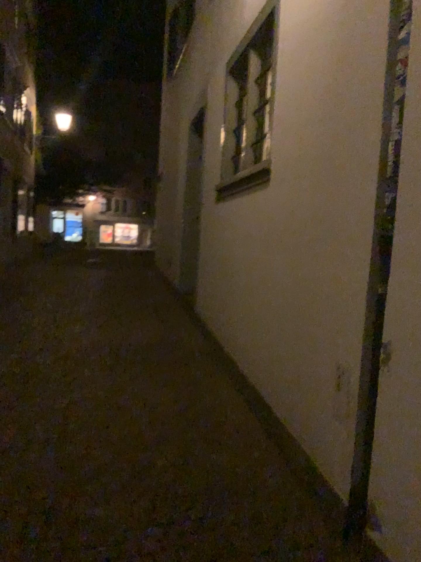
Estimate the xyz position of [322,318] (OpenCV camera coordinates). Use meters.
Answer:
(0.59, 0.23, 2.48)

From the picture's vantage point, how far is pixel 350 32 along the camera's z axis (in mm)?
2285

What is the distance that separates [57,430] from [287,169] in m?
2.38

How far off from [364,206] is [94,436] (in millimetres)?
2304

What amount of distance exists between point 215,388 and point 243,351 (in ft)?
1.57

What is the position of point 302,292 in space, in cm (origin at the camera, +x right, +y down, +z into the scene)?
(54, 10, 274)

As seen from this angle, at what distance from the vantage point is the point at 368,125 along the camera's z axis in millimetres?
2111

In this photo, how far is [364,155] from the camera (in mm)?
2137

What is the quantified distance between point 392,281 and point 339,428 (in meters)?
0.81

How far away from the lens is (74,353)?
4.89 metres

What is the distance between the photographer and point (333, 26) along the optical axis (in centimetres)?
248

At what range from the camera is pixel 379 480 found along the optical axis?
1896 millimetres

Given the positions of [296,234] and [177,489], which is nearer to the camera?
[177,489]

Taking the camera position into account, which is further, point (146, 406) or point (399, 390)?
point (146, 406)

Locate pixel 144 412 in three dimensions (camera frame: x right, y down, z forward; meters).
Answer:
(-0.49, 1.05, 3.59)

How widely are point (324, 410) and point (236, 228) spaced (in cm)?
225

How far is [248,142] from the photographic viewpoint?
14.1 ft

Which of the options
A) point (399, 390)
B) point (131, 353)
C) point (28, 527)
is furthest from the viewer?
point (131, 353)

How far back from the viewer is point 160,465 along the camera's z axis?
2.86m

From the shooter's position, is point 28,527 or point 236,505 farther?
point 236,505

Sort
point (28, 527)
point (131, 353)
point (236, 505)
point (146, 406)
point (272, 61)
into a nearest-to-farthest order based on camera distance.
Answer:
point (28, 527) < point (236, 505) < point (272, 61) < point (146, 406) < point (131, 353)

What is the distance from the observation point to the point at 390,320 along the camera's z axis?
1.87 metres

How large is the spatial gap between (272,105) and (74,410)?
8.88 ft
